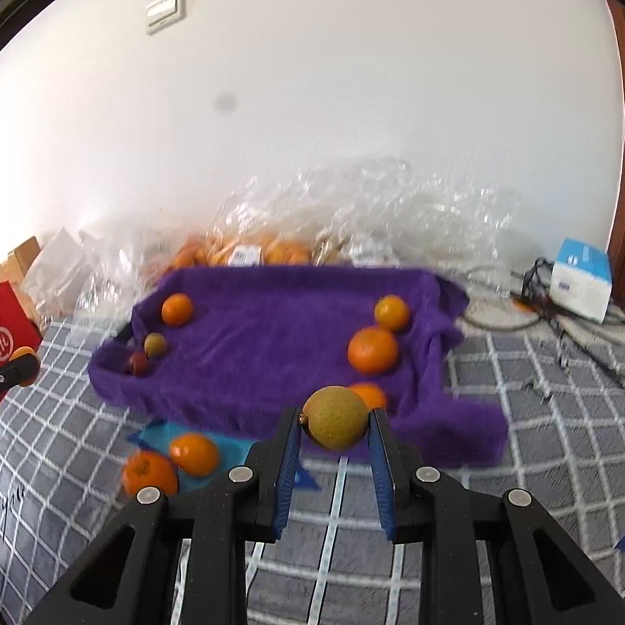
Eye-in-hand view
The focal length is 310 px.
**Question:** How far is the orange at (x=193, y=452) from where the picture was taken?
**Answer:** about 19 centimeters

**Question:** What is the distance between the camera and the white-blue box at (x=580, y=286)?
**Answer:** about 29 centimeters

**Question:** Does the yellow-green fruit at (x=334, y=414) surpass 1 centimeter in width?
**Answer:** yes

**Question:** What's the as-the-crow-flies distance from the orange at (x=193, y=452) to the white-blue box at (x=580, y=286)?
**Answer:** about 45 centimeters

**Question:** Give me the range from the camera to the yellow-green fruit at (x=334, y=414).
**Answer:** about 11 centimeters

